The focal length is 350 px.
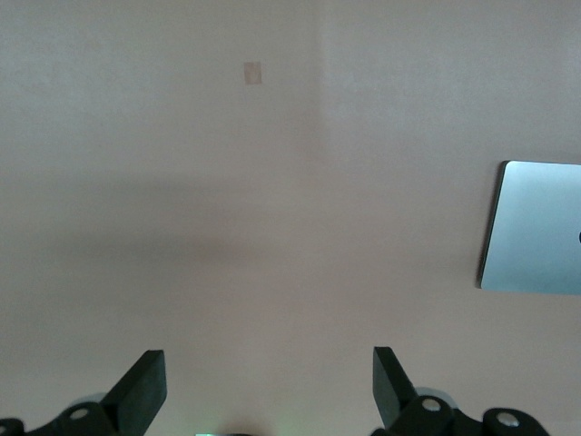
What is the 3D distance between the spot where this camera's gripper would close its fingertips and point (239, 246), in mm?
401

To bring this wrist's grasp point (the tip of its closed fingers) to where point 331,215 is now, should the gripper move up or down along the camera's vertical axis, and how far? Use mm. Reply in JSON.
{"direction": "up", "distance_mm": 72}

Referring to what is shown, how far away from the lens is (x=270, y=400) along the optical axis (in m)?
0.630

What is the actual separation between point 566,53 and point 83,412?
656 mm

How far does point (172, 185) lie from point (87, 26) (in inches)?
9.49

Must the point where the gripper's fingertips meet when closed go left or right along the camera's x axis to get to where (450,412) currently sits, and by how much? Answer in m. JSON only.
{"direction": "right", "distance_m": 0.056}

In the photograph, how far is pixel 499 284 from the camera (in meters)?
0.571

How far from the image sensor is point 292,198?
538mm

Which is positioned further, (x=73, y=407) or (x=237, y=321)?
(x=237, y=321)

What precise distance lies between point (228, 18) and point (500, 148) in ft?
1.425

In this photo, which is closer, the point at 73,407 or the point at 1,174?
the point at 73,407

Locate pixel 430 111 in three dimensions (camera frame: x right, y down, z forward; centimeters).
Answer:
(19.9, -16.0, 50.7)

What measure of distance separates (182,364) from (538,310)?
61.7cm

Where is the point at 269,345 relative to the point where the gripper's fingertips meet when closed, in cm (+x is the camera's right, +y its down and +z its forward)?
(-3.1, 15.0, 43.8)

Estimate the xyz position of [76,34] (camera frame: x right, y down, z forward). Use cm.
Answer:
(-29.9, -25.8, 48.1)

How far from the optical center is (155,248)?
558mm

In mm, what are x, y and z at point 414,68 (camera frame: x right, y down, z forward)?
(171, -216, 493)

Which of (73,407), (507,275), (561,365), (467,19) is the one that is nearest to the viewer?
(73,407)

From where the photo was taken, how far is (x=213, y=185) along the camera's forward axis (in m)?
0.533

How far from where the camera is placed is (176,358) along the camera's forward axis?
1.993ft

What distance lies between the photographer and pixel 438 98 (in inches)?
19.81

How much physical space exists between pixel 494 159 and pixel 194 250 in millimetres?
481

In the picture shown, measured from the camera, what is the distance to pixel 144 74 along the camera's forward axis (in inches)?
19.41

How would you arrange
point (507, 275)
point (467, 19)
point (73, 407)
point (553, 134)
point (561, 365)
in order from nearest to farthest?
1. point (73, 407)
2. point (467, 19)
3. point (553, 134)
4. point (507, 275)
5. point (561, 365)

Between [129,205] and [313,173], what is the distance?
11.32 inches

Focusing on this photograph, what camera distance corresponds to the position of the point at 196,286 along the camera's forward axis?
0.574 m
